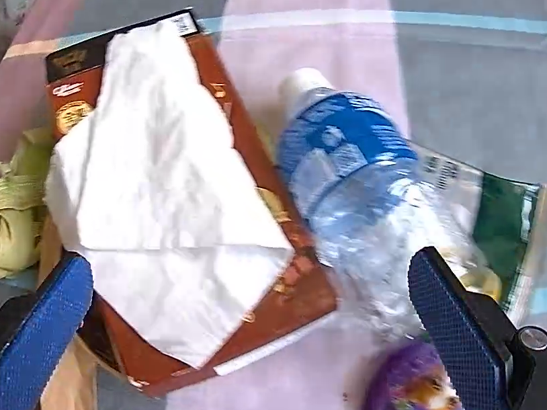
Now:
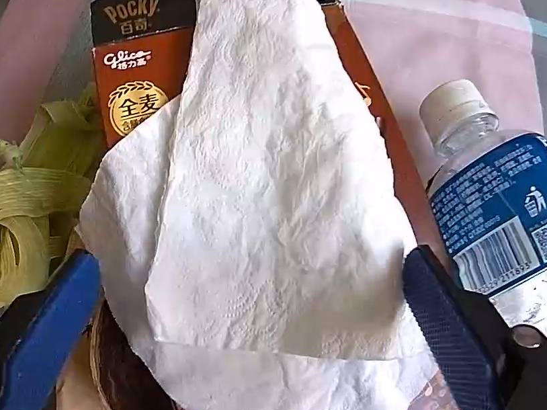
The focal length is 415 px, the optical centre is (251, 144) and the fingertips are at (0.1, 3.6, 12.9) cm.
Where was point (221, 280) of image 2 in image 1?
[121, 208]
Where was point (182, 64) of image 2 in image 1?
[99, 87]
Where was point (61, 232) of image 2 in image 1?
[40, 218]
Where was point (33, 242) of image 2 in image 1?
[20, 226]
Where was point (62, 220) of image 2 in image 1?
[40, 210]
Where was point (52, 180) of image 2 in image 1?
[32, 183]
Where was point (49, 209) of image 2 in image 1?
[31, 203]
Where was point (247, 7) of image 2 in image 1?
[135, 46]
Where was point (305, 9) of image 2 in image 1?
[170, 41]
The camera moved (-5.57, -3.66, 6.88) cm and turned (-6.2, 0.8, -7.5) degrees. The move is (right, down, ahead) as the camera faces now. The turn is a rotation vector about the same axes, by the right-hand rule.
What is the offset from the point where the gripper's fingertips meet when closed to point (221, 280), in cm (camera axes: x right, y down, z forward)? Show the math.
Same point in image 1: (121, 208)
Lens distortion: small
Without the rotation = (121, 208) rotated by (6.2, -0.8, 7.5) degrees = (111, 145)
Disparity in y = 145 - 280 = -135 px
Pixels from centre = 145 - 144 = 1 px
Depth = (focal length * move down - pixels from centre * move ahead) / disparity = (415 * (-3.66) - 1 * 6.88) / (-135) = (-1518.9 - 6.88) / (-135) = -1525.78 / (-135) = 11.3 cm
Right of the camera ~ -0.8 cm
Down from the camera ~ 3.9 cm
Offset = (right, down, depth) - fingertips = (-0.8, 3.9, 11.3) - (0.1, 3.6, 12.9) = (-0.9, 0.3, -1.6) cm
Would the fingertips close on that exact spot? yes
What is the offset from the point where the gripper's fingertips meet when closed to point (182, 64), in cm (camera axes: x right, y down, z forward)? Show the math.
Same point in image 1: (99, 87)
Lens distortion: too large to triangulate
Estimated depth ~ 13.8 cm
Right of the camera = (x - centre x) * depth / focal length = (182 - 251) * 13.8 / 415 = -2.3 cm
Down from the camera = (y - centre y) * depth / focal length = (64 - 144) * 13.8 / 415 = -2.7 cm
Offset = (right, down, depth) - fingertips = (-2.3, -2.7, 13.8) - (0.1, 3.6, 12.9) = (-2.4, -6.3, 0.9) cm
Would the fingertips close on that exact spot? no
